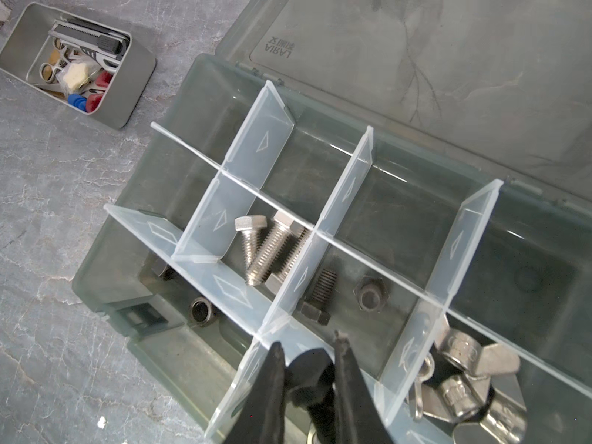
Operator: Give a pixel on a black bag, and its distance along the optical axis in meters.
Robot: I can't answer that: there isn't a black bag in the photo.
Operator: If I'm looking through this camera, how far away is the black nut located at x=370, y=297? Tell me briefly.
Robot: It's roughly 0.169 metres from the lens.
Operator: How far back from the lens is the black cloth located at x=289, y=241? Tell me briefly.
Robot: There isn't a black cloth in this view.
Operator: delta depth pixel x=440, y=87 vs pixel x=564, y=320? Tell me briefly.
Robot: I'd say 0.042 metres.
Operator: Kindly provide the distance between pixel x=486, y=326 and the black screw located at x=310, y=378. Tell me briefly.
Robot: Best guess: 0.133 metres.
